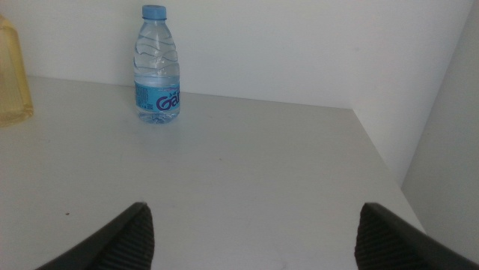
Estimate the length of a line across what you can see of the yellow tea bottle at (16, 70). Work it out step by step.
Physical size ≈ 12.5 cm
Endpoints: (16, 32), (16, 122)
Size in pixels = 122 - 32 = 90 px
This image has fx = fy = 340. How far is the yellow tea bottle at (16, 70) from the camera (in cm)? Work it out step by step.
Distance from the camera = focal length × physical size / size in pixels = 340 × 12.5 / 90 = 47.2 cm
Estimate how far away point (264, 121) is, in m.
0.571
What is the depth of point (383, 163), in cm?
47.5
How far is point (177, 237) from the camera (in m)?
0.313
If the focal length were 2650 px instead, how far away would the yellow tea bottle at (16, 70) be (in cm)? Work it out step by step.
Distance from the camera = focal length × physical size / size in pixels = 2650 × 12.5 / 90 = 368.1 cm
